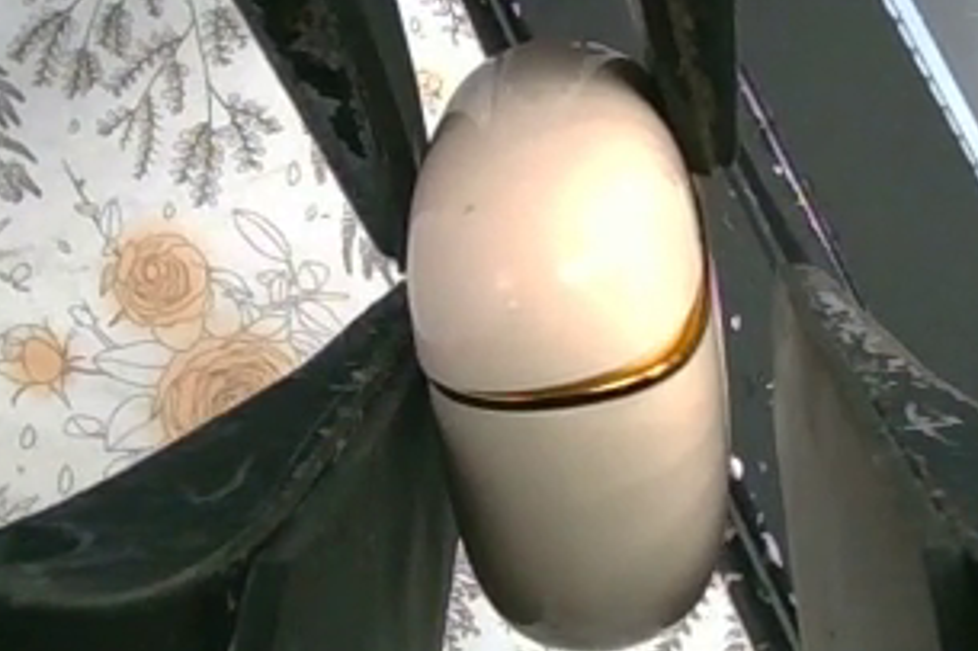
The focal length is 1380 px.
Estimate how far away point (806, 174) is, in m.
0.44
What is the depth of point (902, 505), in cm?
8.3
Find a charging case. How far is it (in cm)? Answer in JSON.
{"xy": [569, 335], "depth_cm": 9.9}
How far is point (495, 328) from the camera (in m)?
0.10
